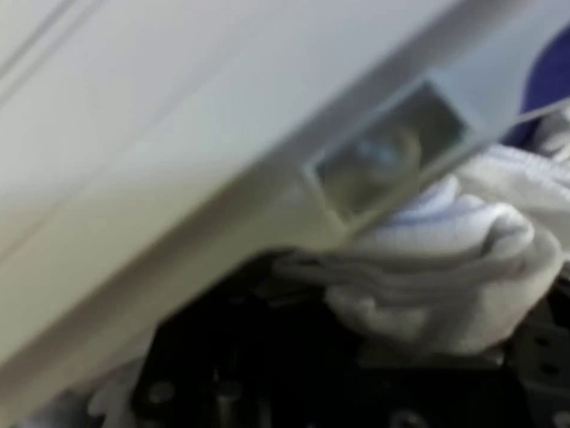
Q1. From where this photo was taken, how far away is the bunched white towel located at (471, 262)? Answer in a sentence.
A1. The depth at the bunched white towel located at (471, 262) is 9.6 cm.

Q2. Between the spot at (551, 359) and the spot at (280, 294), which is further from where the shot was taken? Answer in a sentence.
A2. Between the spot at (280, 294) and the spot at (551, 359), the greater distance from the camera belongs to the spot at (280, 294).

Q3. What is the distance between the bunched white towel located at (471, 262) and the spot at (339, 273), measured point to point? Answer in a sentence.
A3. A straight line from the bunched white towel located at (471, 262) to the spot at (339, 273) would be 3.0 cm long.

